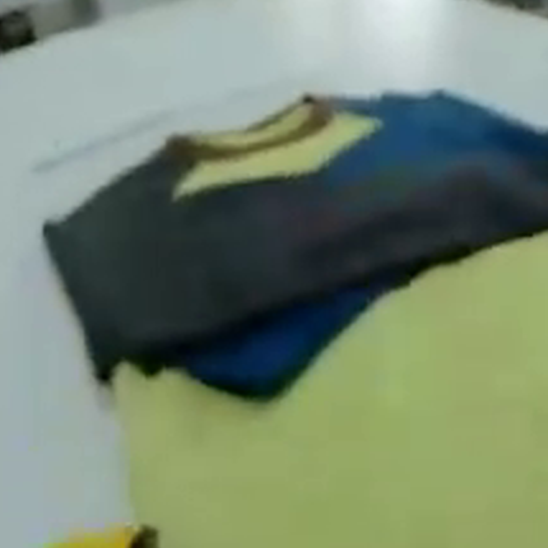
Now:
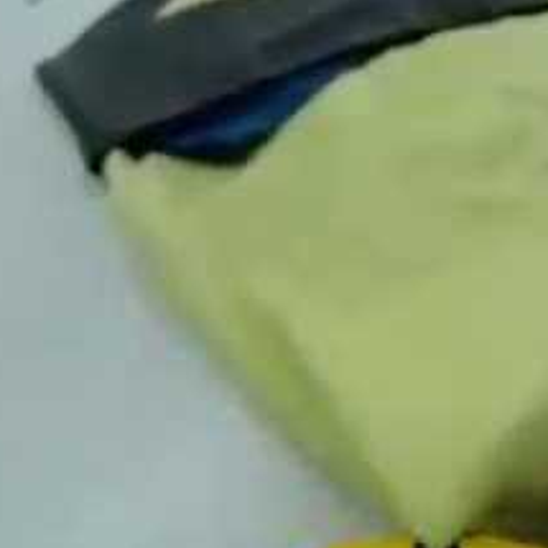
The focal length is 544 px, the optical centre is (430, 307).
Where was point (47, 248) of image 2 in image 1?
out of view
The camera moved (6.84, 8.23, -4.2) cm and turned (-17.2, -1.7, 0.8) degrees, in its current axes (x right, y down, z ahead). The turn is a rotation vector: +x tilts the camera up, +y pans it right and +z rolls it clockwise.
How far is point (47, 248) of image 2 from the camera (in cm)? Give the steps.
Same point in image 1: out of view, so can't triangulate
Estimated depth: about 19.2 cm
